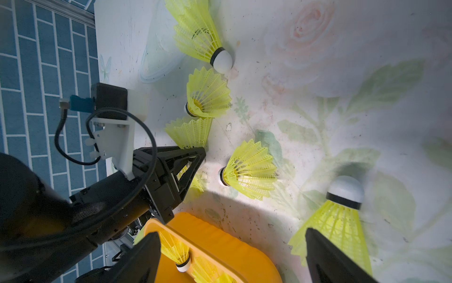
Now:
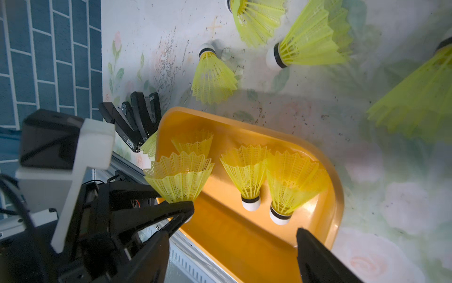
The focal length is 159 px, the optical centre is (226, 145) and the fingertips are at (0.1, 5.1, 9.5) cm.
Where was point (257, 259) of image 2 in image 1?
out of view
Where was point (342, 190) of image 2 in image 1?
out of view
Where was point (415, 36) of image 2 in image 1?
[316, 173]
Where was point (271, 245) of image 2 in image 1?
out of view
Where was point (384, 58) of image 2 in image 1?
[300, 186]
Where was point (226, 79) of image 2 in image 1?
[195, 180]
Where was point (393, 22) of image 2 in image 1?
[300, 160]
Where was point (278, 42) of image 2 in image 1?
[227, 160]
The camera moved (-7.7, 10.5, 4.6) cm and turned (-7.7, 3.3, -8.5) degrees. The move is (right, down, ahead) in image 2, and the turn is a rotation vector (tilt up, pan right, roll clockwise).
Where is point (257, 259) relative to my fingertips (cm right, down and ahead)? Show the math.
Match in image 1: out of view, so can't triangulate
Depth ~ 19.9 cm
Right of the camera ~ 3.8 cm
Down from the camera ~ 13.2 cm
From the fingertips = (right, down, depth) - fingertips = (3.8, 13.2, 19.9) - (0.1, 5.1, 9.5) = (3.7, 8.1, 10.4) cm
Between the fingers? no
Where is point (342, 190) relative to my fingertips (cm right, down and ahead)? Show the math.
Match in image 1: out of view, so can't triangulate
Depth ~ 12.1 cm
Right of the camera ~ 8.8 cm
Down from the camera ~ 3.2 cm
From the fingertips = (right, down, depth) - fingertips = (8.8, 3.2, 12.1) - (0.1, 5.1, 9.5) = (8.7, -1.9, 2.6) cm
Between the fingers? no
